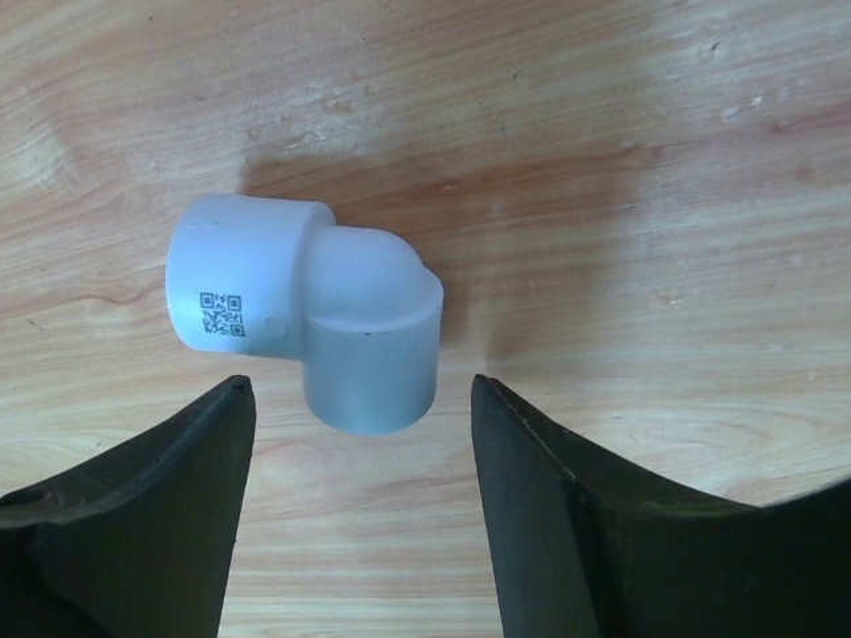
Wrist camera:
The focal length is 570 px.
how far the white elbow fitting located at (x=295, y=287) from gripper fingers
(in mm) Reply in plain English. Answer: About 42 mm.
